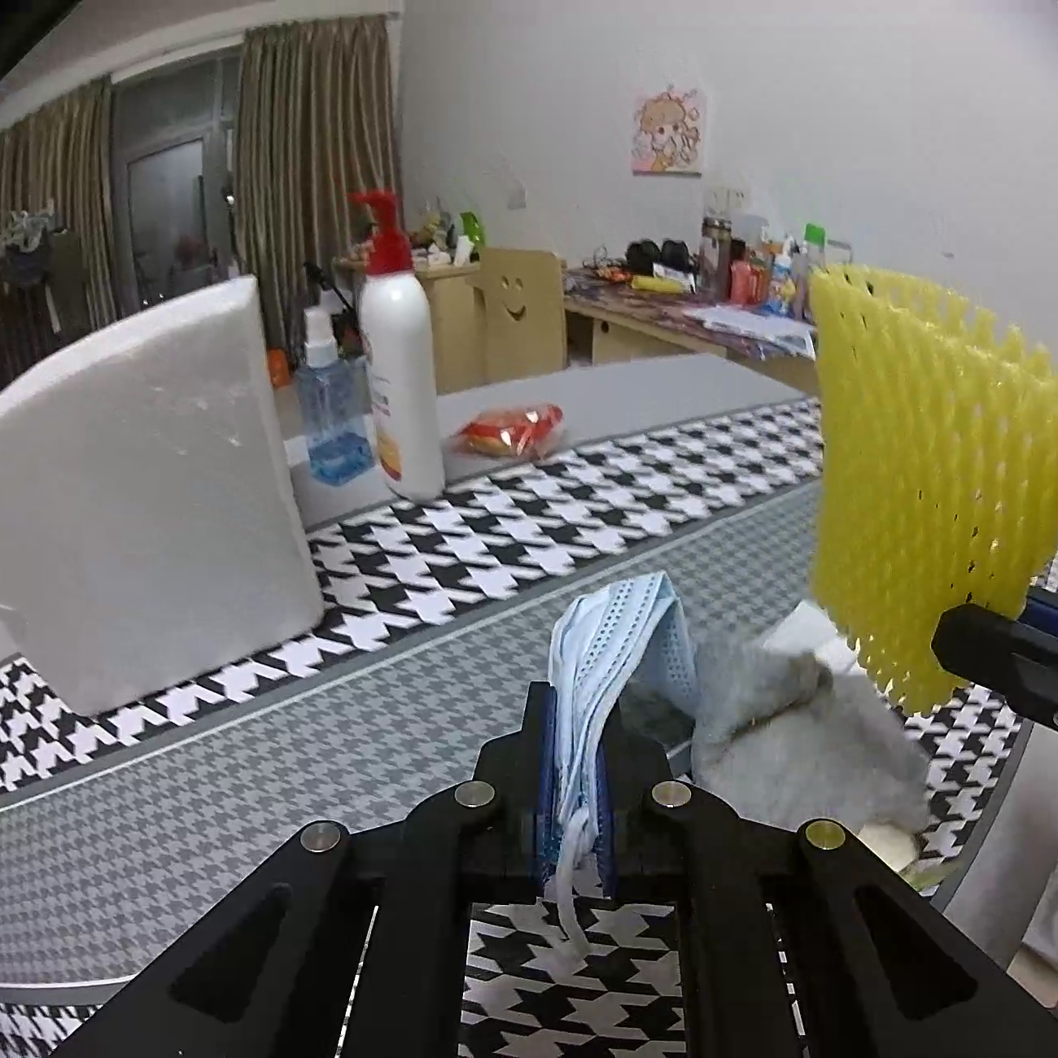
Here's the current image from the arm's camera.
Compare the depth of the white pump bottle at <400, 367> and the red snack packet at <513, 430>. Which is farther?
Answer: The red snack packet is the farther one.
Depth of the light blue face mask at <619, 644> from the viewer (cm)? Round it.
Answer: Somewhere near 12 cm.
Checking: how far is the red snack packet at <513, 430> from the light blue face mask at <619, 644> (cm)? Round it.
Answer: It comes to 27 cm.
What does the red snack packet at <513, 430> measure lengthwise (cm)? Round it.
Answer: My estimate is 8 cm.
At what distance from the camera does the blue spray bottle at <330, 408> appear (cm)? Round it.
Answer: About 31 cm from the camera.
